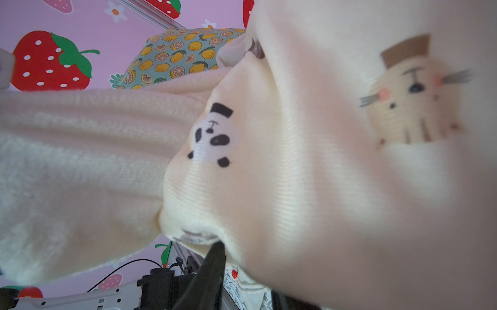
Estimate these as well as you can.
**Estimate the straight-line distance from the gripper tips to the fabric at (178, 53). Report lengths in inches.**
approximately 10.6 inches

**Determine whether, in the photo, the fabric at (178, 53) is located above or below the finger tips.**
above

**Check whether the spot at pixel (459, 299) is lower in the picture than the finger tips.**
yes

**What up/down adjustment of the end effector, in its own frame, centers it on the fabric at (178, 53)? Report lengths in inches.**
up 3.8 inches

